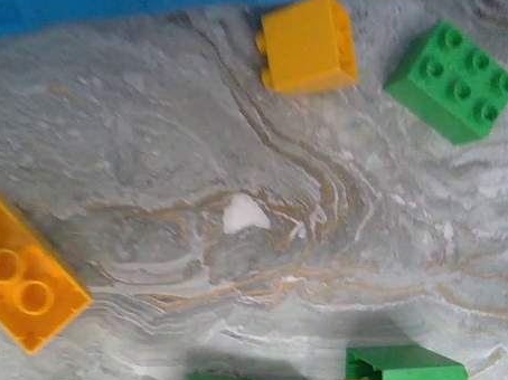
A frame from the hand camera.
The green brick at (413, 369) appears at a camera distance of 18.2 cm.
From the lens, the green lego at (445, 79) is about 19.2 cm away.
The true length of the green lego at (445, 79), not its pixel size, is 5.1 cm.
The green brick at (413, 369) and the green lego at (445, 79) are 12.7 cm apart.
